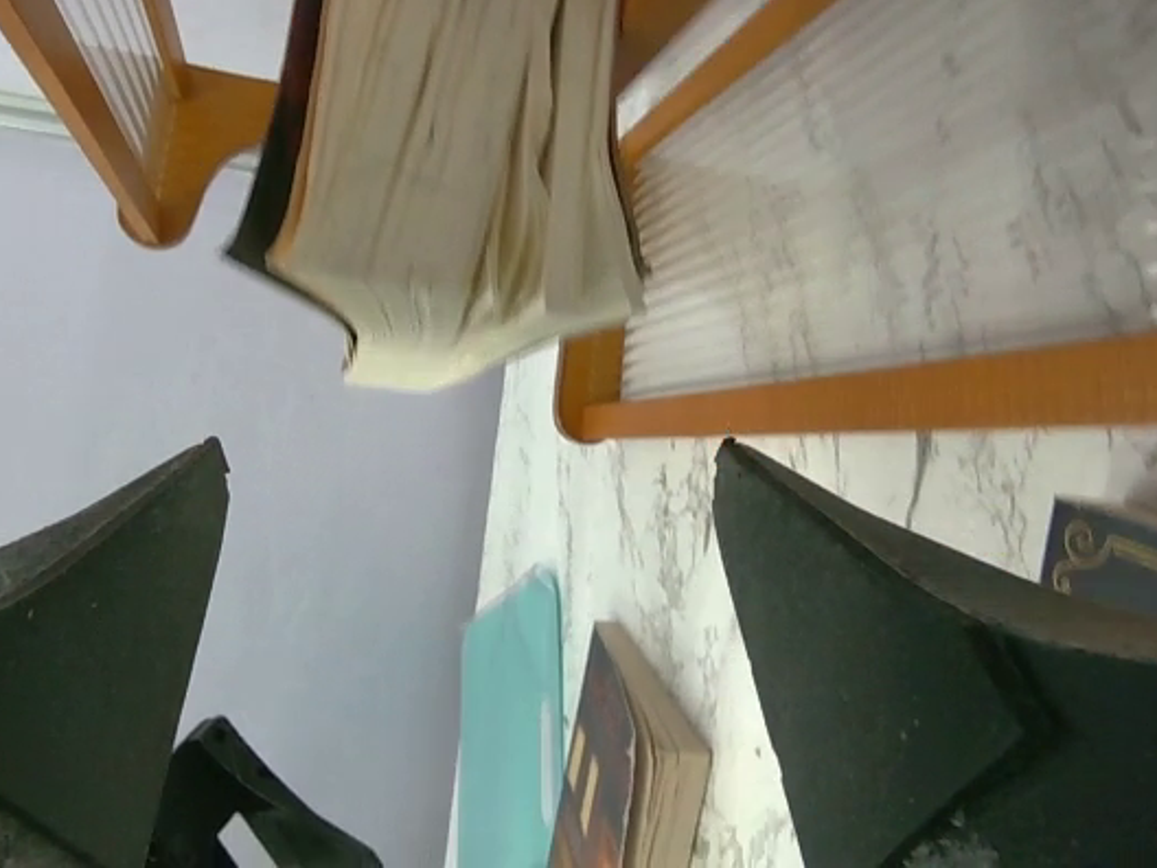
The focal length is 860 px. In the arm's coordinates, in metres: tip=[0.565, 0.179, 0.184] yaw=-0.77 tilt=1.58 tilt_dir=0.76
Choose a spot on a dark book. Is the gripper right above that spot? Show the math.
Dark book: pixel (1114, 555)
Where the gripper would land: (1133, 569)
Gap right in the picture: about -0.002 m
Gap up in the picture: about 0.004 m
Picture right, in the arm's axes = (cos(yaw), sin(yaw)) = (cos(-0.77), sin(-0.77)) = (0.718, -0.696)
Picture up, in the arm's axes = (-sin(yaw), cos(yaw)) = (0.696, 0.718)
Move = gap right * picture right + gap up * picture up = -0.002 * (0.718, -0.696) + 0.004 * (0.696, 0.718) = (0.001, 0.004) m
Goal = tip + move = (0.565, 0.179) + (0.001, 0.004) = (0.566, 0.183) m
Length of the move = sqrt(0.001^2 + 0.004^2) = 0.004 m
Lined up (within 0.02 m)? 0.004 < 0.02, so yes
